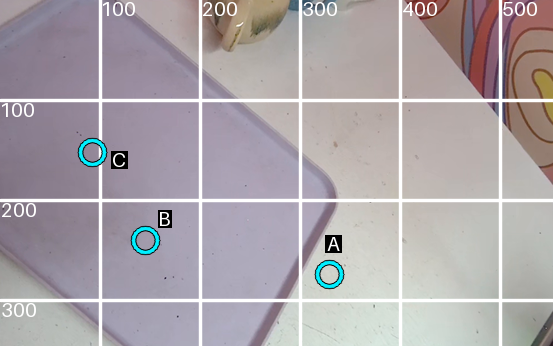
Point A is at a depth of 0.404 metres.
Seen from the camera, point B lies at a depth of 0.336 metres.
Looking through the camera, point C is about 0.351 metres away.
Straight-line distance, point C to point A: 0.271 metres.
